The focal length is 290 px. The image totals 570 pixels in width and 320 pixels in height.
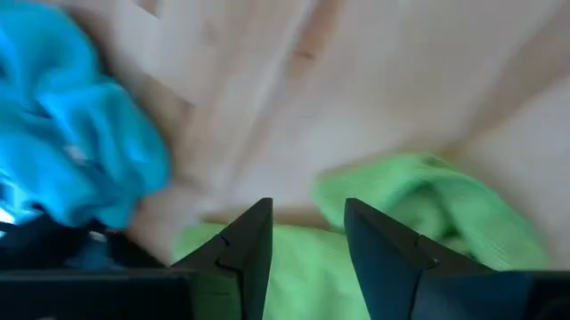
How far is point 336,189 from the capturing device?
175 millimetres

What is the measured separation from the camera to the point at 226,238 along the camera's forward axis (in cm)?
7.2

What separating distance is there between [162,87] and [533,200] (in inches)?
9.33

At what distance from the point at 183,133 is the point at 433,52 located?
6.69 inches

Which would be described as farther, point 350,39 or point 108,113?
point 108,113

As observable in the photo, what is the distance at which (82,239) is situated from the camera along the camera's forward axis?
28.1 cm

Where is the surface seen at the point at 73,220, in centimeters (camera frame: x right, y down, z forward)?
(-16.9, 4.6, 22.6)

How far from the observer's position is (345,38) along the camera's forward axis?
15.1cm

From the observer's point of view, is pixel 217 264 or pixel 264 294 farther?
pixel 264 294

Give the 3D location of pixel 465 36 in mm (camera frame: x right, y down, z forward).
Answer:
(83, -59, 133)

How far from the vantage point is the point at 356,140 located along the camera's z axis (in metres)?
0.171

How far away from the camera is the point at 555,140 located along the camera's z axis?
0.449 feet

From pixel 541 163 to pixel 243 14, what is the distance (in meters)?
0.175

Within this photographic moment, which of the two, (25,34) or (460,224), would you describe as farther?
(25,34)

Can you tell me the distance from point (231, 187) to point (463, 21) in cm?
17.3

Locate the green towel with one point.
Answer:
[392, 213]

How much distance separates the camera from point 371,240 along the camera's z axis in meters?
0.081

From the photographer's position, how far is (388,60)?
148 mm
